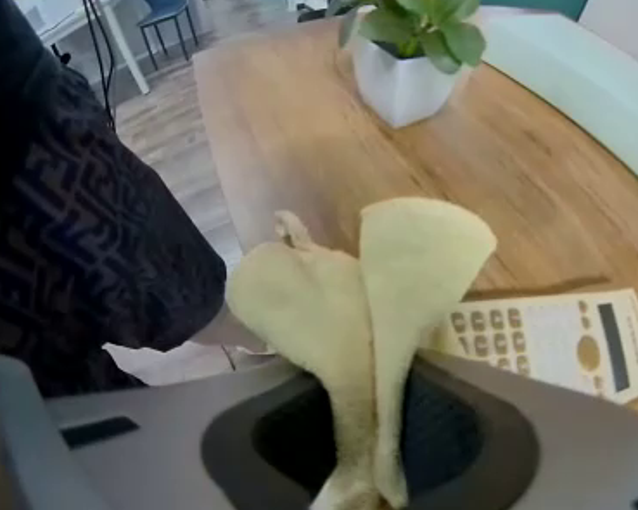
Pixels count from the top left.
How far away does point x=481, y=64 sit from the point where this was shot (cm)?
About 22.6 cm

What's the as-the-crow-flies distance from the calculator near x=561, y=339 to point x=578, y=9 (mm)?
About 1148 mm

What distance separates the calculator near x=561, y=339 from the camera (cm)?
About 11.0 cm

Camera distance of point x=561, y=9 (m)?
About 0.407 m

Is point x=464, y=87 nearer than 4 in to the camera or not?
No

